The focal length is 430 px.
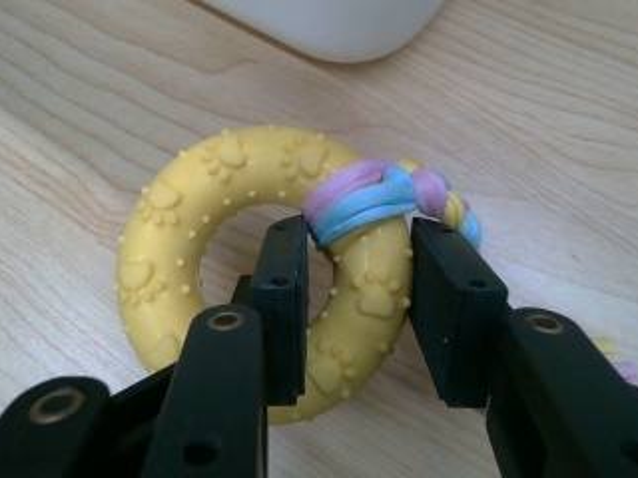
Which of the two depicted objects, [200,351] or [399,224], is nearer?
[200,351]

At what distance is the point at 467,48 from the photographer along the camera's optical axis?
0.526ft

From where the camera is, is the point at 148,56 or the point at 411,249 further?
the point at 148,56

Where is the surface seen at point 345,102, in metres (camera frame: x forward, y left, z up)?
(0.156, -0.010, 0.049)

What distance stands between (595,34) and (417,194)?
0.405 feet

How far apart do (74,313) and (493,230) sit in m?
0.139

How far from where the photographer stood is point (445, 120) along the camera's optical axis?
153 millimetres

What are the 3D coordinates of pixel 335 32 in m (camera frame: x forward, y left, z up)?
(0.136, -0.005, 0.065)

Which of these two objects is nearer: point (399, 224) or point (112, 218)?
point (399, 224)

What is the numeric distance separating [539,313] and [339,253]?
1.64 inches

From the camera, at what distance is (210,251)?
5.68 inches

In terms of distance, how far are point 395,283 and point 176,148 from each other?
0.099m

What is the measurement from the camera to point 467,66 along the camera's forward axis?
0.158 m

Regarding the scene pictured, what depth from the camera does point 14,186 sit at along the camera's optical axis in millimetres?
152

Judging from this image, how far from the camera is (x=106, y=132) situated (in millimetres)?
156

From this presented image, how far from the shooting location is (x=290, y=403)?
79mm

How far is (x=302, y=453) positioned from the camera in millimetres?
127
